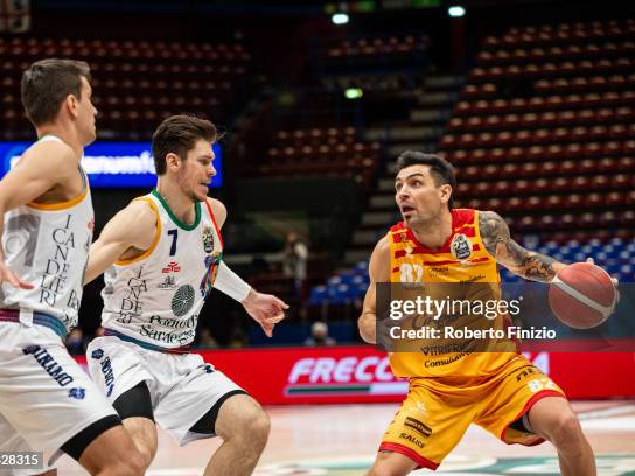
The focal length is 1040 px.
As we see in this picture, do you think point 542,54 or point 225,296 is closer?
point 225,296

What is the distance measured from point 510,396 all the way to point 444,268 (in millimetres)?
698

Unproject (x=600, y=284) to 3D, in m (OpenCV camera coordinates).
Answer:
(1.42, 0.23, 5.23)

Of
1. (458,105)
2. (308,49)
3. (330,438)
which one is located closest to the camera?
(330,438)

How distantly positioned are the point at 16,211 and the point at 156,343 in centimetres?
137

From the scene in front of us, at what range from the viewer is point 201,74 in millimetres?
22002

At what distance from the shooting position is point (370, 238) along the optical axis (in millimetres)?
19490

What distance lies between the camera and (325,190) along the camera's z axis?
18532 mm

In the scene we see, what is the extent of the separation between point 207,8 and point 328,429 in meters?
16.2

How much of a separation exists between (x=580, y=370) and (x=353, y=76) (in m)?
11.0

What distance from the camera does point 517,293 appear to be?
38.2ft

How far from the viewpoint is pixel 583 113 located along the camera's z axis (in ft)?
65.9

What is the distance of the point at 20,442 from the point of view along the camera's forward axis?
3777mm

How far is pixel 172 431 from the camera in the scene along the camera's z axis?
4.81 metres

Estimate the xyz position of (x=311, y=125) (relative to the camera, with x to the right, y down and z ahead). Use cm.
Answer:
(-14, -240, 2211)

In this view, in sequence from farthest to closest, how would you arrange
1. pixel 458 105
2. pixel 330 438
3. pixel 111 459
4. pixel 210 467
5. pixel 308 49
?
pixel 308 49
pixel 458 105
pixel 330 438
pixel 210 467
pixel 111 459

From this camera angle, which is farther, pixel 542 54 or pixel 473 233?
pixel 542 54

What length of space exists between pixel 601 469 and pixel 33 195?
4.73m

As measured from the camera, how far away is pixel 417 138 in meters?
21.9

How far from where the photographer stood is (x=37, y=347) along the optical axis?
363cm

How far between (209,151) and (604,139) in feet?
52.1

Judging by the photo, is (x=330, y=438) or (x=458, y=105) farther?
(x=458, y=105)

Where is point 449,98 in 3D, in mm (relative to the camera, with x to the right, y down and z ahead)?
(2859, -3010, 22423)
